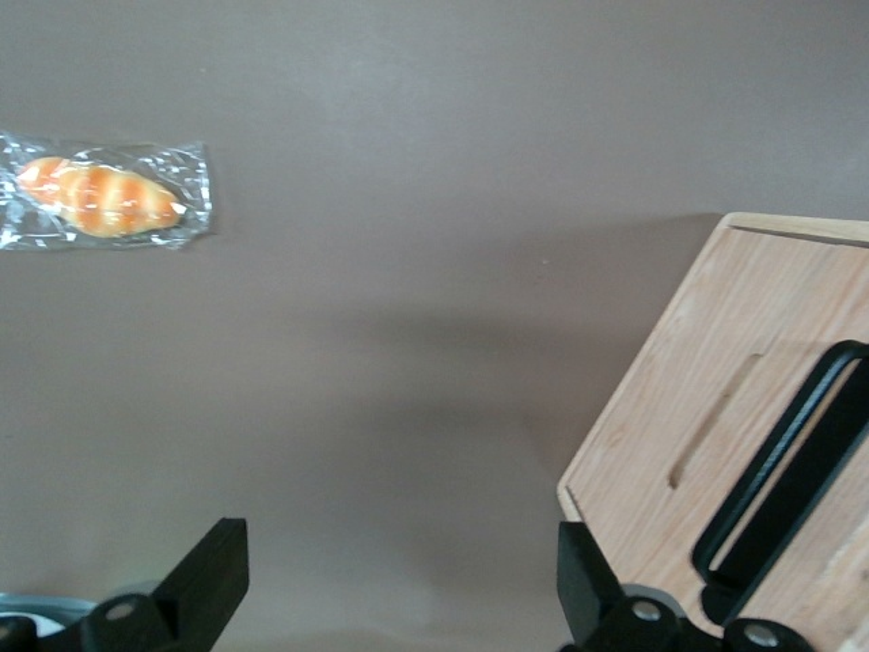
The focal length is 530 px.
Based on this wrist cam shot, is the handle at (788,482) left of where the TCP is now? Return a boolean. false
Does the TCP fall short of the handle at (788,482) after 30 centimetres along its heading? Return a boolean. false
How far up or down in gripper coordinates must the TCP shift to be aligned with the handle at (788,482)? down by 5.7 centimetres
